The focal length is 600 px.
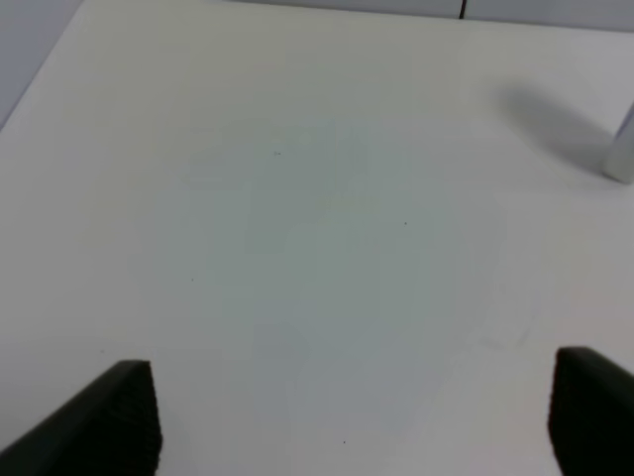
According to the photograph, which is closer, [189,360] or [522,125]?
[189,360]

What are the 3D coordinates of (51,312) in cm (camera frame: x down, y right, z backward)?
(4.3, -16.5, -36.9)

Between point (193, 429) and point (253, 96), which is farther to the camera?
point (253, 96)

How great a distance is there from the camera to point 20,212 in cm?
41.8

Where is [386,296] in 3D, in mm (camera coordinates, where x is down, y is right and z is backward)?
(35, 42, -392)

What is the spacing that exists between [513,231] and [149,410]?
36.7 centimetres

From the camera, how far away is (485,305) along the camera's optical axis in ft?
1.285

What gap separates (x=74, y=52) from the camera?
0.538 metres

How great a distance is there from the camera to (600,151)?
49.8 cm

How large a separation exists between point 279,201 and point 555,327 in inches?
8.08

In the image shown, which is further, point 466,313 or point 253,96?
point 253,96

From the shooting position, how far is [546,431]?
11.8 cm

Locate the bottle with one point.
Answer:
(621, 154)

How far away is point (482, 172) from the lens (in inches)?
18.61

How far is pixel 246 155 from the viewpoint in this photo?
468mm

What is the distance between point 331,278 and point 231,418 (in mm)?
113

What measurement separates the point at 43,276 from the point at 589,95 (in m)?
0.474

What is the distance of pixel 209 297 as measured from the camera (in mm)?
382
